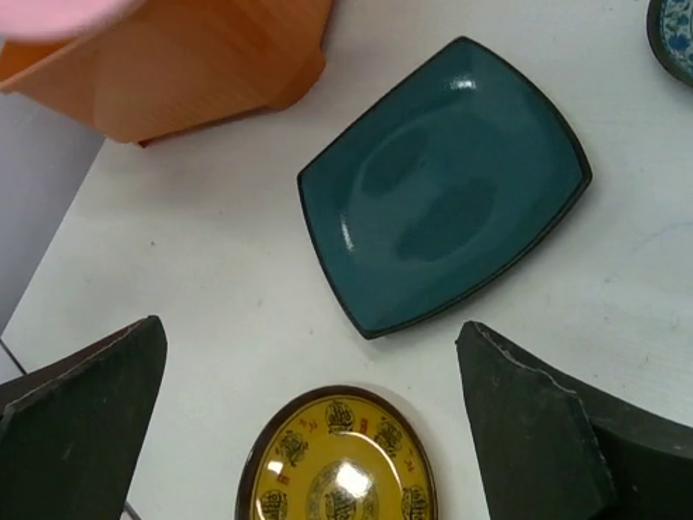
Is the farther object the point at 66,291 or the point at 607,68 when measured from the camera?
the point at 66,291

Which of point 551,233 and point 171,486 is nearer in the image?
point 551,233

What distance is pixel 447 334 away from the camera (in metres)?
0.346

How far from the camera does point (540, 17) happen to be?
0.397 metres

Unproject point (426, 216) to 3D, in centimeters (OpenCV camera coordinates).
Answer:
(5.3, -2.9, 37.2)

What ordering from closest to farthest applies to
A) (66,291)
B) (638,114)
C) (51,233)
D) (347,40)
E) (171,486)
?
(638,114)
(171,486)
(347,40)
(66,291)
(51,233)

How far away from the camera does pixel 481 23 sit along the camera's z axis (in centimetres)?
43.0

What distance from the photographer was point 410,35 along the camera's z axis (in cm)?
47.3

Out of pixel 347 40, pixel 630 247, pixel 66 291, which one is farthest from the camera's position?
pixel 66 291

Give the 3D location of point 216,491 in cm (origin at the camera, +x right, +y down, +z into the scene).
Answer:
(-9.8, 17.4, 40.9)

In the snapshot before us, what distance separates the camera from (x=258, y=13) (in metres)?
0.456

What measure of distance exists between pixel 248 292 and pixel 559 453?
40.6cm

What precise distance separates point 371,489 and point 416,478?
0.112ft

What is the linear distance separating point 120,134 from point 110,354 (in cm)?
60.6

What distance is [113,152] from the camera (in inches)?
29.65

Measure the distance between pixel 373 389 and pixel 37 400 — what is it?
0.292 metres

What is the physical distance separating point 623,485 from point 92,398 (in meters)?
0.090

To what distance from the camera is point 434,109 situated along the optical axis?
1.319ft

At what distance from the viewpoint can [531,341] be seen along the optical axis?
0.313 meters

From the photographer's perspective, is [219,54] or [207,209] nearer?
[219,54]

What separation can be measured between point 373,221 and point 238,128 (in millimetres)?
254

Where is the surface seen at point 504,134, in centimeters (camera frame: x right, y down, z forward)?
(10.1, -8.0, 35.5)

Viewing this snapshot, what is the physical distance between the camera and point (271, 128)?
0.545 m
